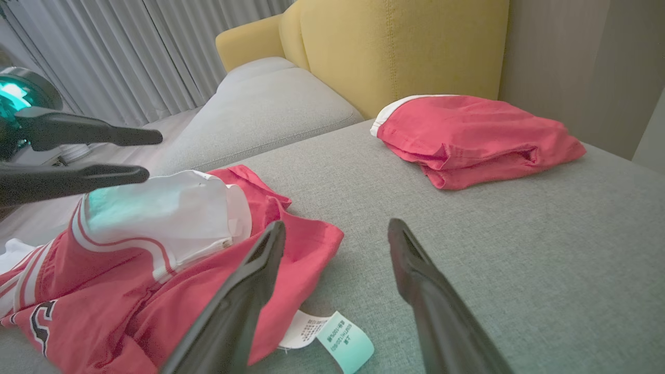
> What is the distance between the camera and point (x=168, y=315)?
0.166 metres.
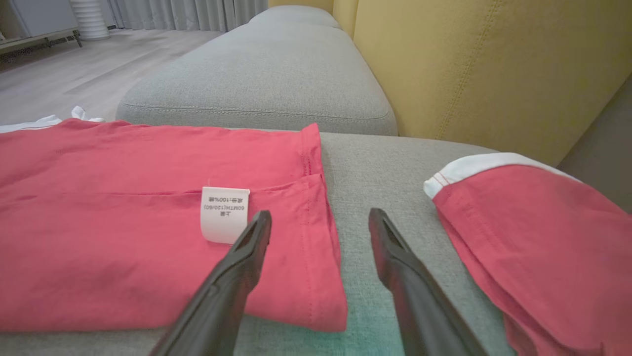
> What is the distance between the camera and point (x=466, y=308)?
0.133 metres.
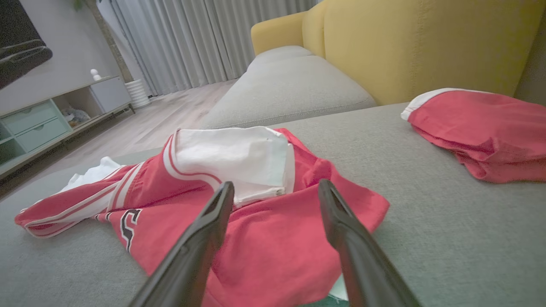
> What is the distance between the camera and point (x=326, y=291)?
0.138 metres.
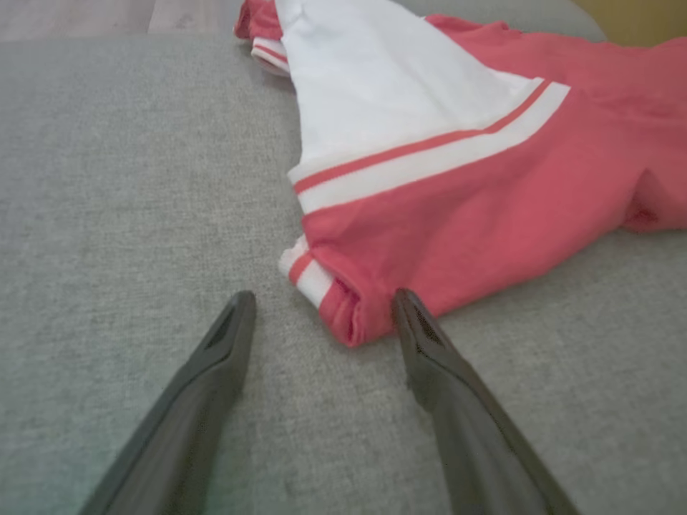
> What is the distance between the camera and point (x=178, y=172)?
0.126 metres.
